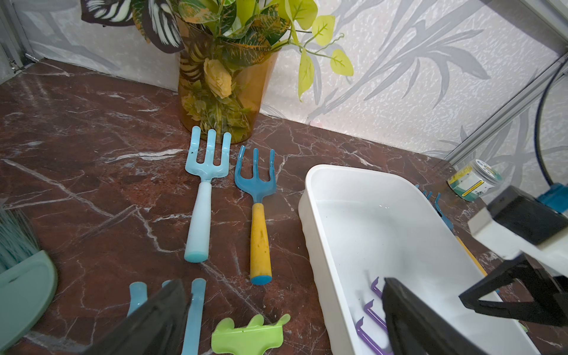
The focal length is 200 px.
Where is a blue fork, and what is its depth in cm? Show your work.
Location: (257, 188)
Opposite edges: (254, 149), (260, 284)
Size in the image = sqrt((260 - 254)^2 + (284 - 149)^2) = 135 px
Real size: about 21.2 cm
Depth = focal length * real size / size in the image = 200 * 21.2 / 135 = 31.4 cm
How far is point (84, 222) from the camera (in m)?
0.219
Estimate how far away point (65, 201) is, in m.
0.225
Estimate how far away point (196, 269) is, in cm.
22.9
